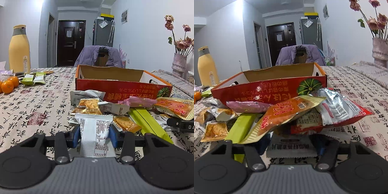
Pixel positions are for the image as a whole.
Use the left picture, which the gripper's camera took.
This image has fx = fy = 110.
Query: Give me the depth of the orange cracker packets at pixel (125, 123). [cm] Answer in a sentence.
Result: The distance between the lens and the orange cracker packets at pixel (125, 123) is 22.4 cm.
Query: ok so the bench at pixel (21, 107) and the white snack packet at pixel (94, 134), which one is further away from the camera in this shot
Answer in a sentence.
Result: Of the bench at pixel (21, 107) and the white snack packet at pixel (94, 134), the one sitting further away is the bench.
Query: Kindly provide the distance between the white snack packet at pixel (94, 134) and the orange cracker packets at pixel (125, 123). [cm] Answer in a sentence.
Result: The white snack packet at pixel (94, 134) and the orange cracker packets at pixel (125, 123) are 11.1 cm apart.
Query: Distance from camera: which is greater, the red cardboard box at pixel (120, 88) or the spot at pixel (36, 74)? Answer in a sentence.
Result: Between the red cardboard box at pixel (120, 88) and the spot at pixel (36, 74), the one lying at greater depth is the spot at pixel (36, 74).
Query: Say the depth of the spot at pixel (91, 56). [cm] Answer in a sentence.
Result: The spot at pixel (91, 56) is at a depth of 129.7 cm.
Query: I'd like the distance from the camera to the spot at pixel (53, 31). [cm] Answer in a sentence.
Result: In camera coordinates, the spot at pixel (53, 31) has a depth of 347.6 cm.
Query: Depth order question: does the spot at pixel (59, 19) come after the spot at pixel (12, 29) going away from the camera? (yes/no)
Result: Yes
